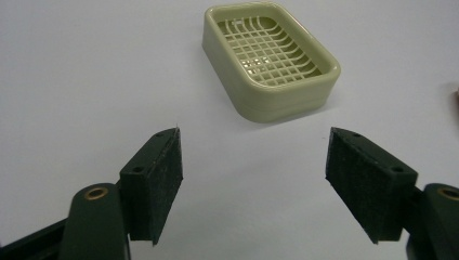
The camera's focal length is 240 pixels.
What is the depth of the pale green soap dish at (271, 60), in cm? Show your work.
Physical size ≈ 9.2 cm
Edge pixels: (221, 80), (309, 33)
Size in the image = √((309 − 221)² + (80 − 33)²) = 100 px
Depth = focal length × physical size ÷ size in the image = 240 × 9.2 ÷ 100 = 22.1 cm
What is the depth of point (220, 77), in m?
0.21
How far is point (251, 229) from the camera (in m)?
0.14
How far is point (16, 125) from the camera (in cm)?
16.5
